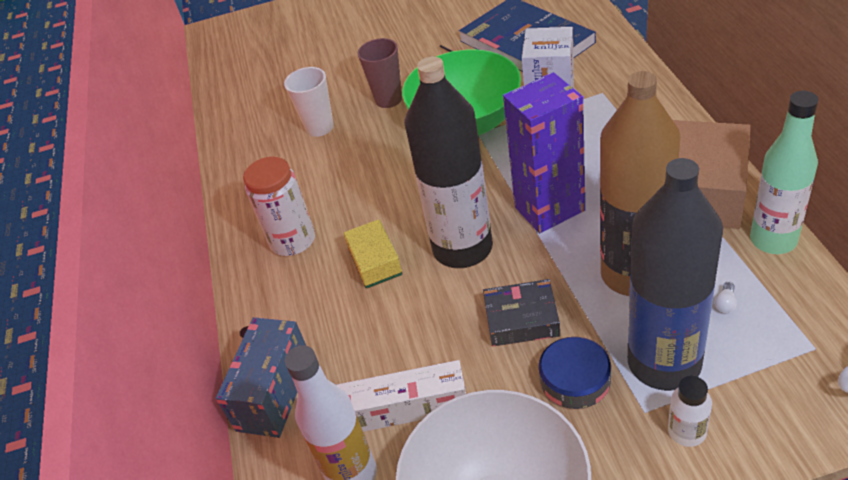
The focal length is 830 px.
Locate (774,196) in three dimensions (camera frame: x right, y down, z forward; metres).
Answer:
(0.432, -0.054, 1.021)

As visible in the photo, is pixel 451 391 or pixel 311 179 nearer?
pixel 451 391

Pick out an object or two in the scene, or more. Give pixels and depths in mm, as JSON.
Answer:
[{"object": "bulb", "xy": [726, 298], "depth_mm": 1018}, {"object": "box", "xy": [521, 312], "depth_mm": 1048}]

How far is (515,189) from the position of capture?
46.53 inches

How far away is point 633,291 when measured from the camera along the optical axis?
0.893m

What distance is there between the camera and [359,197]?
4.227 feet

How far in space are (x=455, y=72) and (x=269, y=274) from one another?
480mm

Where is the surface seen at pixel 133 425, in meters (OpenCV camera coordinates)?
(-0.243, 0.155, 0.693)

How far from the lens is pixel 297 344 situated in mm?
1042

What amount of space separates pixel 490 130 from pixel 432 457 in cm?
60.9

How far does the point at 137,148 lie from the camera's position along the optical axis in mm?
1002

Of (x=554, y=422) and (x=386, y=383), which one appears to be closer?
(x=554, y=422)

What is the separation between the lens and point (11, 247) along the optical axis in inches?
97.01

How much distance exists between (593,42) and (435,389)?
0.782 metres

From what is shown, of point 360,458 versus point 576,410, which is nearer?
point 360,458

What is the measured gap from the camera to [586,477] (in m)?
0.837

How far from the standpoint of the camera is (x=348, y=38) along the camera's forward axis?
63.32 inches

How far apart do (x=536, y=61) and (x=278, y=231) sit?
1.422 ft
